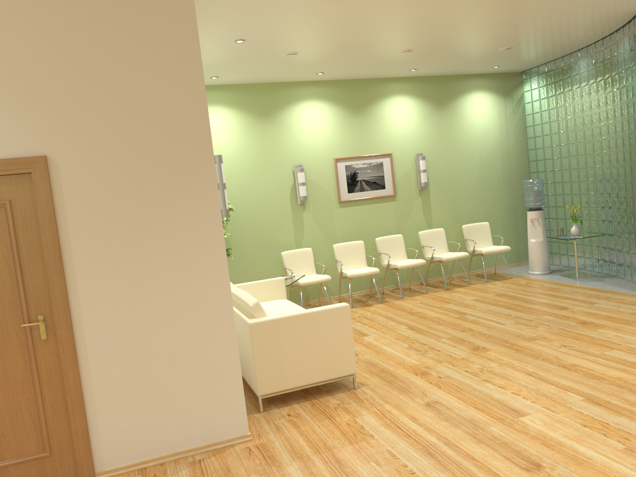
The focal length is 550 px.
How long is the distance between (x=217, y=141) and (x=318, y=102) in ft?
5.45

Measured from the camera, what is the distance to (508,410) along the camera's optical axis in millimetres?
3965

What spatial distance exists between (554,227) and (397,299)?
323cm

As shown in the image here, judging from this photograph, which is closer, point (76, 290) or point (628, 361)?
point (76, 290)

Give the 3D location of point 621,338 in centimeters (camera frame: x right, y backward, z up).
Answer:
(289, -524, -95)

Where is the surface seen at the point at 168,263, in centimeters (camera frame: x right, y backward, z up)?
(-101, -370, -16)

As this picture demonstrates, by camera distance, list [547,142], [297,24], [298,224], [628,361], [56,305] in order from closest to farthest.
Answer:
[56,305]
[628,361]
[297,24]
[298,224]
[547,142]

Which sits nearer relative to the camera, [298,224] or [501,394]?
[501,394]

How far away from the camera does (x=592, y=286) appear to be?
7.52m

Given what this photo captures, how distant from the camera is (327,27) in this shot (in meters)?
5.60

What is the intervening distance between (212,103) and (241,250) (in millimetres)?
2135

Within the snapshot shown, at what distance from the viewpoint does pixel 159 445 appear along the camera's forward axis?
3739mm

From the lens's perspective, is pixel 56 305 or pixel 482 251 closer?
pixel 56 305

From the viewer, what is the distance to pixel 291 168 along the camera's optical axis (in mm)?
8230

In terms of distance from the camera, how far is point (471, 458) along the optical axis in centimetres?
336

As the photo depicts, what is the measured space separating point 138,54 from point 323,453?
9.44ft

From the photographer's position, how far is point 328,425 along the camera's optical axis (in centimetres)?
405

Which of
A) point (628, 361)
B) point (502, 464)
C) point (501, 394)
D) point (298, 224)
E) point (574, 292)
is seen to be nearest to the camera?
point (502, 464)

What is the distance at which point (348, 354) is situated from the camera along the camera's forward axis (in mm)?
4648

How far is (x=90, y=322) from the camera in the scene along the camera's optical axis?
3.56 metres

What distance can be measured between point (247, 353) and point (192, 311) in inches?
38.3

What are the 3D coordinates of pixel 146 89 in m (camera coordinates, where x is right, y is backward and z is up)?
(-1.12, -3.61, 0.97)

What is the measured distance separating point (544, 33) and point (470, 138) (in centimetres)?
253
